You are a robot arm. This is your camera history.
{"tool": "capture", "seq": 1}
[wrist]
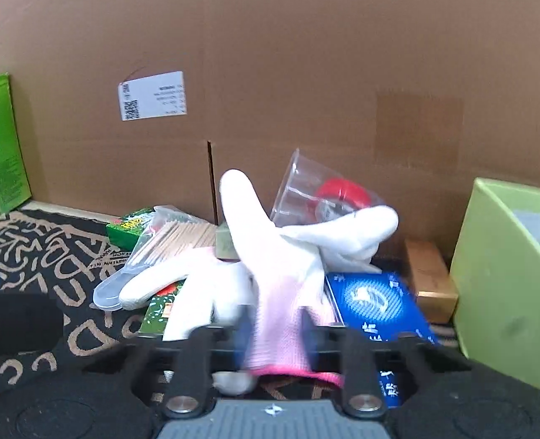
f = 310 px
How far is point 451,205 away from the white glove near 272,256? approximately 0.161 m
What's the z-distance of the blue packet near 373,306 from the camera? approximately 0.178 m
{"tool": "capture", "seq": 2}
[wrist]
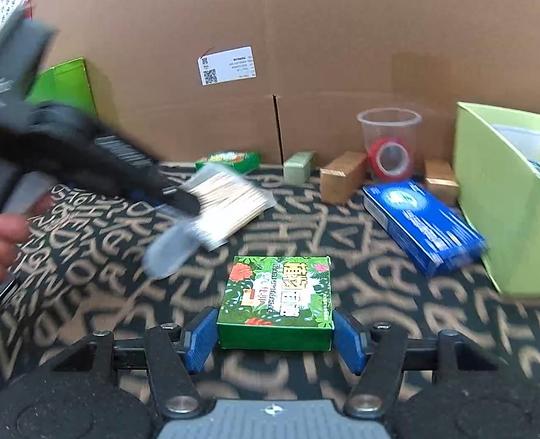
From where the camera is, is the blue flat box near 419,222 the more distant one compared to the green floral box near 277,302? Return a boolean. true
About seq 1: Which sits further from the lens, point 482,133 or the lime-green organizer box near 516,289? point 482,133
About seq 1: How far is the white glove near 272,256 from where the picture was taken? approximately 0.171 m
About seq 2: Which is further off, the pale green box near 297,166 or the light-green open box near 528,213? the pale green box
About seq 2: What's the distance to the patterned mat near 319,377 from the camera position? approximately 0.140 m
